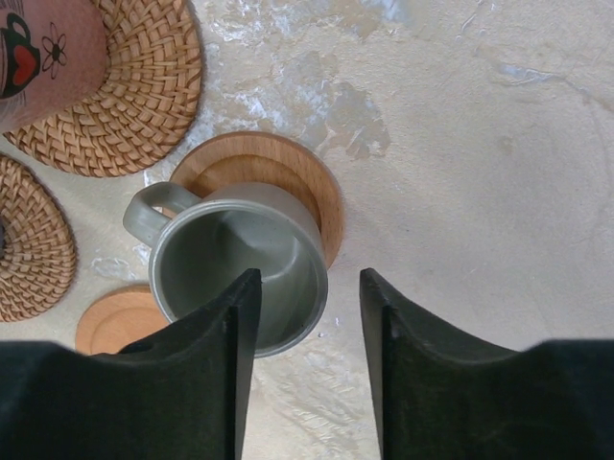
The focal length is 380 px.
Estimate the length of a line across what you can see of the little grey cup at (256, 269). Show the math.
Physical size ≈ 6.4 cm
Edge pixels: (149, 269), (326, 269)
Size in the image = 326 - 149 = 177 px
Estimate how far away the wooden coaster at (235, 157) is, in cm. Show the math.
Physical size ≈ 7.7 cm
Edge pixels: (201, 144), (344, 221)
Size in the image = √((344 - 201)² + (221 - 144)²) = 162 px
Depth = focal length × physical size / size in the image = 380 × 7.7 / 162 = 18.1 cm
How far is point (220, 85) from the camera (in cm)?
17.1
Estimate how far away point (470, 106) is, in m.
0.172
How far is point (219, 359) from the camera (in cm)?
8.4
